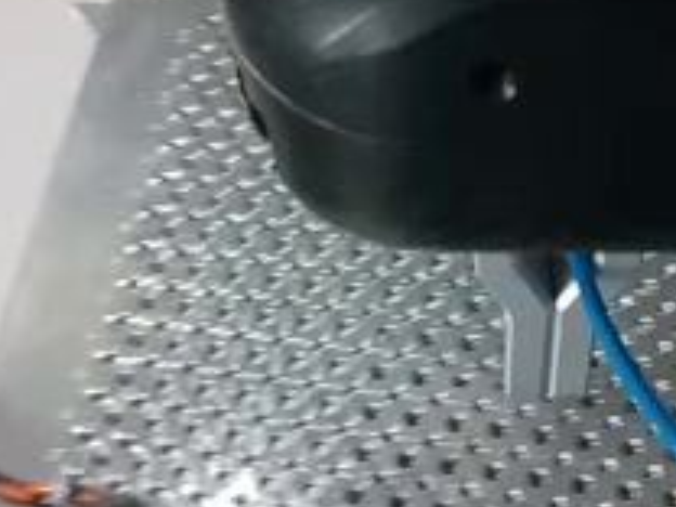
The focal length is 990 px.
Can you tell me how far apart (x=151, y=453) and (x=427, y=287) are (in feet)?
0.493

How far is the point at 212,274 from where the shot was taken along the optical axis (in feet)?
1.643

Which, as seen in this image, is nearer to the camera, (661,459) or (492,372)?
(661,459)

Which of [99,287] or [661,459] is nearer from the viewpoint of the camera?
[661,459]

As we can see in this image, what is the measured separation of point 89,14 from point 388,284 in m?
0.257

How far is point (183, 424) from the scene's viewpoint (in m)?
0.471

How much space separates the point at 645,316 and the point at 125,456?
251 mm

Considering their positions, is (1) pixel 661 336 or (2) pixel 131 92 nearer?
(1) pixel 661 336

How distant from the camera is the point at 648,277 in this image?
0.456m

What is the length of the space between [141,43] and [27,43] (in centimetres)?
102.8

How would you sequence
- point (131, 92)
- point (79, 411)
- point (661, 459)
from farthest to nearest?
point (131, 92) → point (79, 411) → point (661, 459)

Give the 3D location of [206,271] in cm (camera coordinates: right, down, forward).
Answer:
(-6.4, 0.9, 50.2)

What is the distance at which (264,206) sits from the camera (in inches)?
20.23

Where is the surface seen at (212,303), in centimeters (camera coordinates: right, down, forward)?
(-6.0, 2.5, 49.4)

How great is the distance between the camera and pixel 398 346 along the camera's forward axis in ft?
1.539

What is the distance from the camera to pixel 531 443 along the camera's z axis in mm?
433

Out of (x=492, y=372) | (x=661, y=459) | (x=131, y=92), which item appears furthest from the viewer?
(x=131, y=92)

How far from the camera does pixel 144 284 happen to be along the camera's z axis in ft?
1.661

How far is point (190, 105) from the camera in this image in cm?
55.4

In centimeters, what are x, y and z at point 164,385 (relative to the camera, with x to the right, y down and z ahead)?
(-8.2, 6.3, 48.0)

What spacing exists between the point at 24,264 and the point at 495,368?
0.248 meters

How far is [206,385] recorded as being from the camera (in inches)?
18.77

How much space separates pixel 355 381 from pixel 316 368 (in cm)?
2.0
